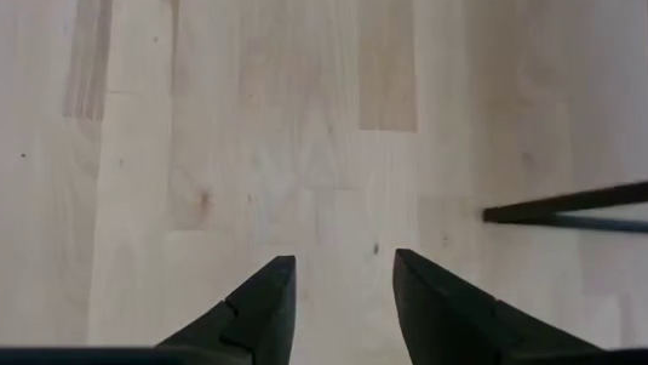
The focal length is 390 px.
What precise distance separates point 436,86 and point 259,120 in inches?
5.85

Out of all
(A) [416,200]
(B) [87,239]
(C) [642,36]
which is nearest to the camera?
(B) [87,239]

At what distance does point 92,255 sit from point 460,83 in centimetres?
31.1

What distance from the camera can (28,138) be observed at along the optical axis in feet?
0.853

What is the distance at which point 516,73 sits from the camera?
0.349 meters

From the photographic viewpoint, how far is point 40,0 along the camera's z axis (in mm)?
278

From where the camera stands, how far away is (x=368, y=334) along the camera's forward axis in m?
0.284

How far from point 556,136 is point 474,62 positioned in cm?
9.5

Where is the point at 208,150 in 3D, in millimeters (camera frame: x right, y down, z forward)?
(-84, -23, 284)

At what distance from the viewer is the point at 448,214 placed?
313mm

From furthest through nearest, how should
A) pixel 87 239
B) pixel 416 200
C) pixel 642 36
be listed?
pixel 642 36 → pixel 416 200 → pixel 87 239

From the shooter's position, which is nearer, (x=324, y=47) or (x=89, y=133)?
(x=89, y=133)

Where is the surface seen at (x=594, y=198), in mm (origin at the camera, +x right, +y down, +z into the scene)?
(144, 9, 216)

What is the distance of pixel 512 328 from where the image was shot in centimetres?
6.4

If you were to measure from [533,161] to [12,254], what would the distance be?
1.301ft

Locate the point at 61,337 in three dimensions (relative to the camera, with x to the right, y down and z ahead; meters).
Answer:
(-0.172, 0.101, 0.242)

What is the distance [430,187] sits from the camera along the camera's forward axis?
0.314 m

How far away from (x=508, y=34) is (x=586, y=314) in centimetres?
24.3

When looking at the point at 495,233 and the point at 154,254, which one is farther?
the point at 495,233

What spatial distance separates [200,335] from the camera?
59 millimetres

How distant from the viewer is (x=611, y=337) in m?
0.323

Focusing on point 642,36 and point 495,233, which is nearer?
point 495,233

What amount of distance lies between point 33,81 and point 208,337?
296 millimetres
